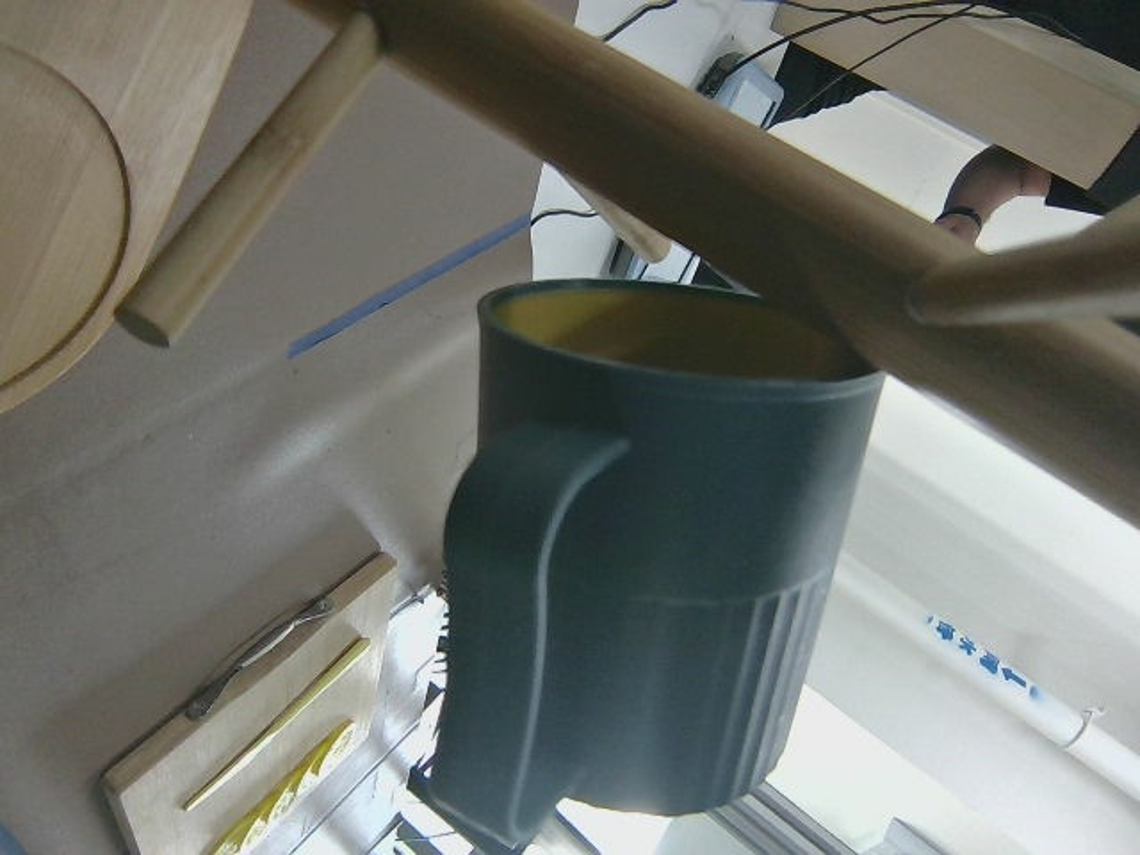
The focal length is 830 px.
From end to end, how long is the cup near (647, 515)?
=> It comes to about 10.6 cm.
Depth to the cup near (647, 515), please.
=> The depth is 13.5 cm.
